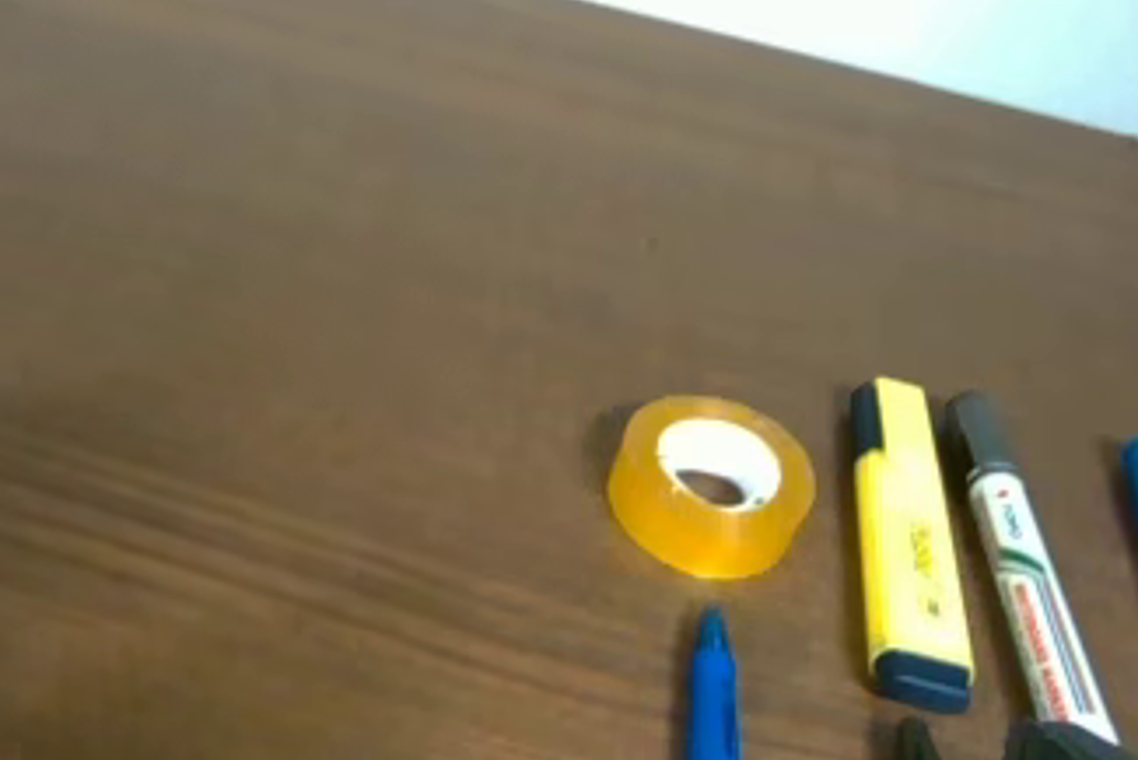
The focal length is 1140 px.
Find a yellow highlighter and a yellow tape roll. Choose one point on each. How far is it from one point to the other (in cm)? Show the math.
Yellow highlighter: pixel (915, 614), depth ≈ 29.6 cm
Yellow tape roll: pixel (698, 439), depth ≈ 33.1 cm
Difference across the image ≈ 6.6 cm
Depth difference = 33.1 − 29.6 = 3.5 cm
Total distance = √(difference across the image² + depth difference²) = √(6.6² + 3.5²) = 7.5 cm
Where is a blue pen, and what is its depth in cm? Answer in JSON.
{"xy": [716, 737], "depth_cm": 26.3}
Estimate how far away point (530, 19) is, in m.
0.567
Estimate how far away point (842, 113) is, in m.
0.545
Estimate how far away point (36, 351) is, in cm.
33.6
